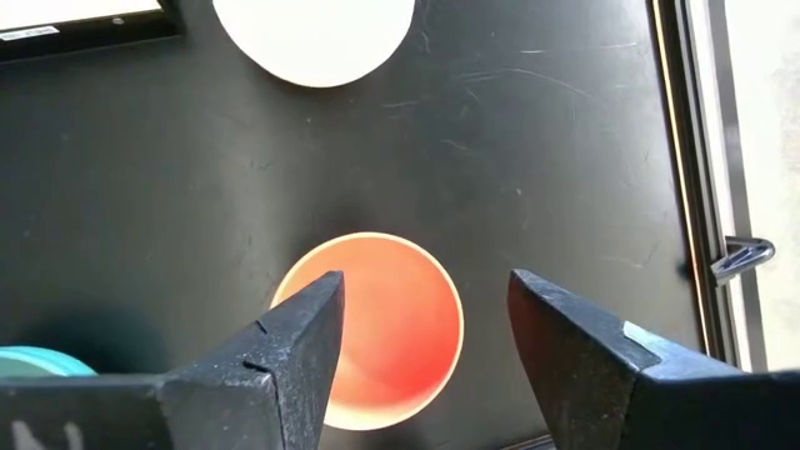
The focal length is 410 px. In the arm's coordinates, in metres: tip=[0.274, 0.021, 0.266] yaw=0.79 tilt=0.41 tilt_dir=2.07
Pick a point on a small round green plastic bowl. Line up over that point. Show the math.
Small round green plastic bowl: pixel (26, 361)
Where the gripper would land: (378, 254)
Gap right in the picture ~ -0.246 m
Gap up in the picture ~ -0.073 m
Picture right, in the arm's axes = (cos(yaw), sin(yaw)) = (cos(0.79), sin(0.79)) = (0.704, 0.710)
Picture up, in the arm's axes = (-sin(yaw), cos(yaw)) = (-0.710, 0.704)
Move = gap right * picture right + gap up * picture up = -0.246 * (0.704, 0.710) + (-0.073) * (-0.710, 0.704) = (-0.121, -0.226) m
New position = tip + move = (0.274, 0.021) + (-0.121, -0.226) = (0.153, -0.205) m
Distance to move = sqrt((-0.121)**2 + (-0.226)**2) = 0.256 m
Lined up to begin with (within 0.02 m)? 0.256 >= 0.02, so no
